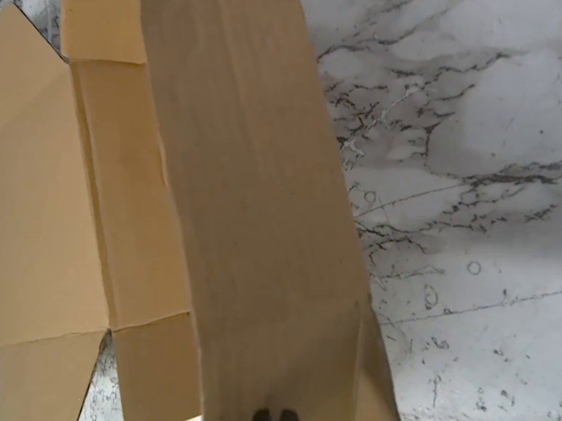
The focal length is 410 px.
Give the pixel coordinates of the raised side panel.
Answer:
(249, 166)

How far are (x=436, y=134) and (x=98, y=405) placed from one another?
0.838ft

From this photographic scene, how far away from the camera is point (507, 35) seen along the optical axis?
177mm

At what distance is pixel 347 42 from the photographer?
20.7 centimetres

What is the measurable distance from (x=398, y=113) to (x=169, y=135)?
0.453 feet

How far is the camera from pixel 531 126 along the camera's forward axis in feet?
0.57

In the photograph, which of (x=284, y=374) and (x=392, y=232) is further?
(x=392, y=232)

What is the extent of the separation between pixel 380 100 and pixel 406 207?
0.163 ft

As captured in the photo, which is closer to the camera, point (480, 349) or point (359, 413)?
point (359, 413)

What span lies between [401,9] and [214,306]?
171mm

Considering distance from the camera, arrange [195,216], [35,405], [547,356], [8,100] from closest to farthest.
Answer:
[195,216] < [547,356] < [35,405] < [8,100]

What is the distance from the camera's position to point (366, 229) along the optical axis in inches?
7.88

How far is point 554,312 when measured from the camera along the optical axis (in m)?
0.17

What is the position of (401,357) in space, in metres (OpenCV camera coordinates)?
(0.055, 0.063, 0.191)

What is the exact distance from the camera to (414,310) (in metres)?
0.19

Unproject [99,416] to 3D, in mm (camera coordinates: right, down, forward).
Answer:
(-117, 124, 269)

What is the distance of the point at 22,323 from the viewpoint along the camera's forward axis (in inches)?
10.90

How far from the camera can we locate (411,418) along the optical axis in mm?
189
